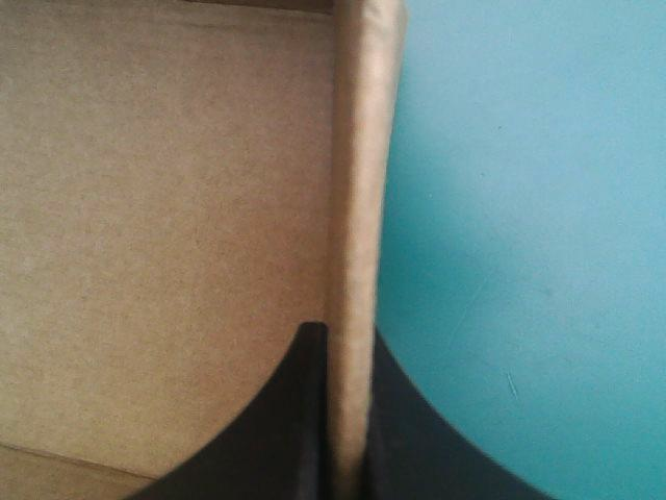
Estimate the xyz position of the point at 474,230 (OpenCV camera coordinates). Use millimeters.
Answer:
(52, 2, 187)

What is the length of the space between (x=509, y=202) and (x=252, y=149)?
93 millimetres

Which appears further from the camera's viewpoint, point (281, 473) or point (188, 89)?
point (188, 89)

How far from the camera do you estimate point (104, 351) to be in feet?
0.653

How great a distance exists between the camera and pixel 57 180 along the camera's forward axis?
19.0 centimetres

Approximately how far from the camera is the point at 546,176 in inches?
7.14

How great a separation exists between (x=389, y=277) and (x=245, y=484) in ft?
0.448

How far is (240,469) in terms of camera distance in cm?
6.5

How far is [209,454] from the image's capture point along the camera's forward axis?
0.069 metres

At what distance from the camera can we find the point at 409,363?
19.6 cm

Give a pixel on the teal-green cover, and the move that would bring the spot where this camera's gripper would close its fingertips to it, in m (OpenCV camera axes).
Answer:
[521,209], offset (0.066, -0.038, 0.062)

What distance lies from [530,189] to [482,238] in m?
0.024

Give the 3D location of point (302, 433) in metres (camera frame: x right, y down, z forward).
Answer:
(-0.004, 0.030, 0.075)

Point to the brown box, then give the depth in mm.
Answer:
[156, 209], 187 mm

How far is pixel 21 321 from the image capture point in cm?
20.1

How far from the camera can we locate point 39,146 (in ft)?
0.619

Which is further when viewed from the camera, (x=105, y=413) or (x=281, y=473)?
(x=105, y=413)

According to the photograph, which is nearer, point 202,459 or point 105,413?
point 202,459

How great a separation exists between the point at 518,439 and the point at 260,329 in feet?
0.340
